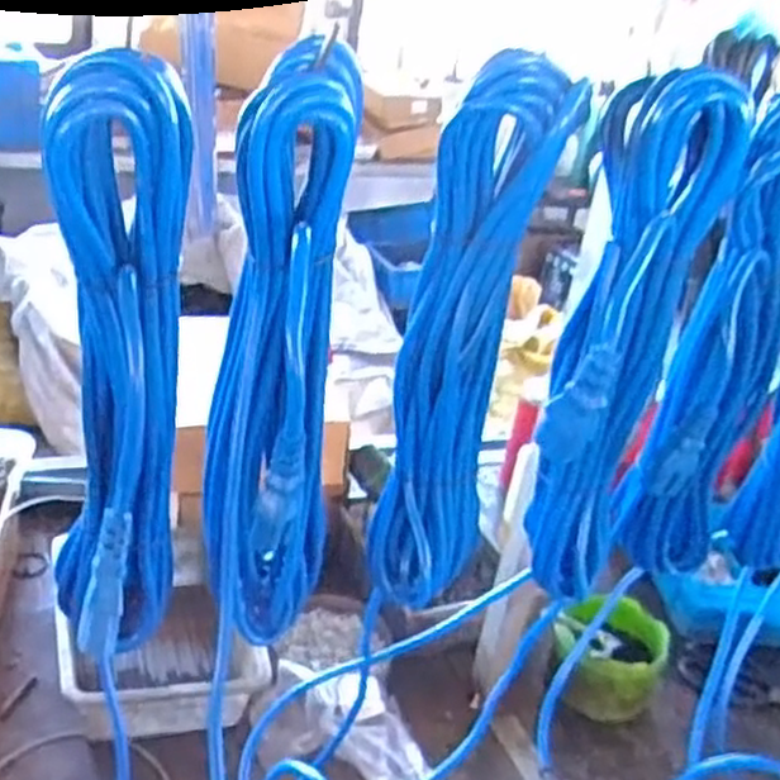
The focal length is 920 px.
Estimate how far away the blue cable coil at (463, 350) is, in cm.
53.8
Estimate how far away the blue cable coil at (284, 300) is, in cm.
51.1
